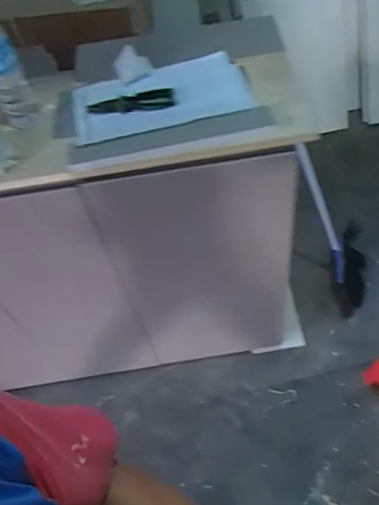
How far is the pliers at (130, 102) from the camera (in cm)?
91.1
